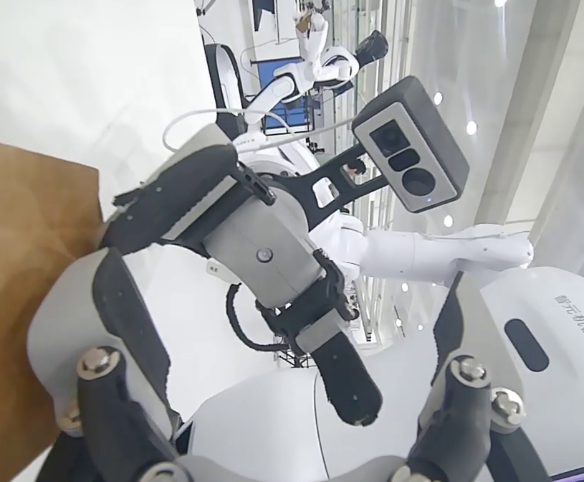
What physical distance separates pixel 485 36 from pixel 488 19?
0.222 meters

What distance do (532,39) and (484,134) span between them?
1.477 m

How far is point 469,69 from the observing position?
5.607m

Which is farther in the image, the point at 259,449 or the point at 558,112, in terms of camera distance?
the point at 558,112

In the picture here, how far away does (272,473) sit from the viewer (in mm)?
387

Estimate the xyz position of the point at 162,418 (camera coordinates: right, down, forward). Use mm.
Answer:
(-30, 42, 77)

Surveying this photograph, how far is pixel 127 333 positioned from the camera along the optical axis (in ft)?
0.277

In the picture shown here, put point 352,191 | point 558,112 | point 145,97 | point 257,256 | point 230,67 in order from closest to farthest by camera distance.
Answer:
point 257,256 < point 352,191 < point 145,97 < point 230,67 < point 558,112

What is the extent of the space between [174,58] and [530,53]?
19.276 ft

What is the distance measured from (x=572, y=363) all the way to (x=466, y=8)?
6630 millimetres

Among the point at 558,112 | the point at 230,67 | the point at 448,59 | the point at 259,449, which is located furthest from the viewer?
the point at 448,59

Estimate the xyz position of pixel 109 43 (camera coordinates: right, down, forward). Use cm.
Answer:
(-15.9, -17.3, 30.0)

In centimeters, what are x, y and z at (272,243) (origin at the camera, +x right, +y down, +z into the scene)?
(-1.0, 0.1, 17.8)

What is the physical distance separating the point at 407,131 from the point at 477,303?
0.106m

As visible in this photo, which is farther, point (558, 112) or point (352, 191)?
point (558, 112)

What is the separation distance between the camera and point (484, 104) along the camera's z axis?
5.513 metres

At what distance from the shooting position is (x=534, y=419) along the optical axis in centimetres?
31.9

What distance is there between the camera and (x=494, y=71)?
202.54 inches

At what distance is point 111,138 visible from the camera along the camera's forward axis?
28.8 cm

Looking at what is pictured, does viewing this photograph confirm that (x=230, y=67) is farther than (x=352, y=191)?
Yes

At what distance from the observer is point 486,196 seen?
612.5 cm

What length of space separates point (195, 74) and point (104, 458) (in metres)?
0.611

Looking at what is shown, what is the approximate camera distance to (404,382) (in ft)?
1.368
